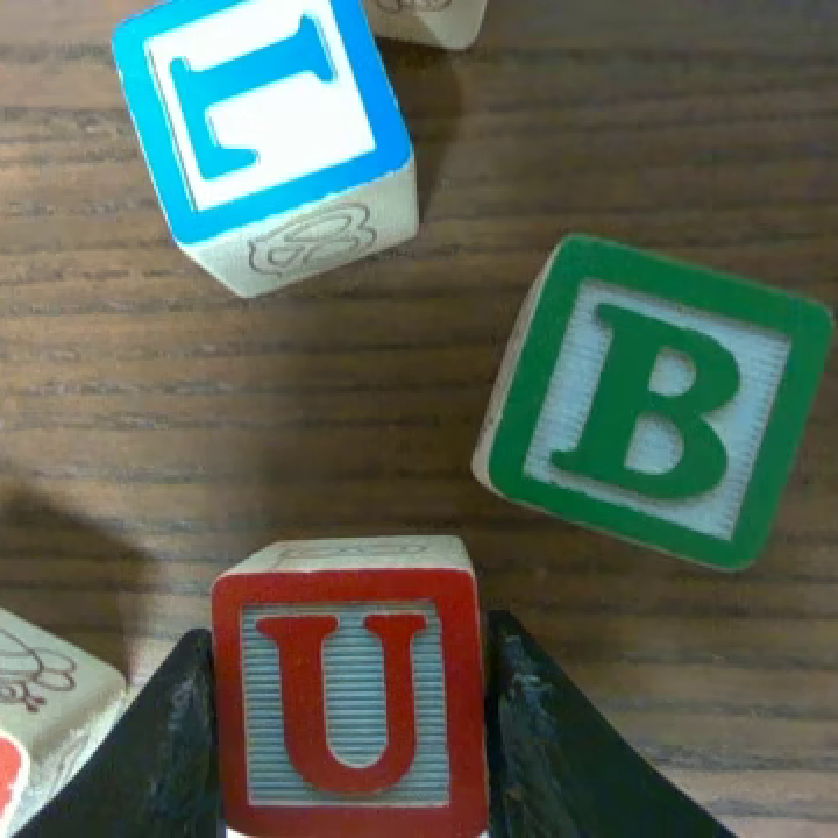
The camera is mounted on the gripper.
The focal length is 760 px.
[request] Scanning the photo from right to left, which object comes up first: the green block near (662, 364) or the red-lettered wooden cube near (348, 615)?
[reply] the green block
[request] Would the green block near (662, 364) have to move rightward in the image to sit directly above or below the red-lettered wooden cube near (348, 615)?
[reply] no
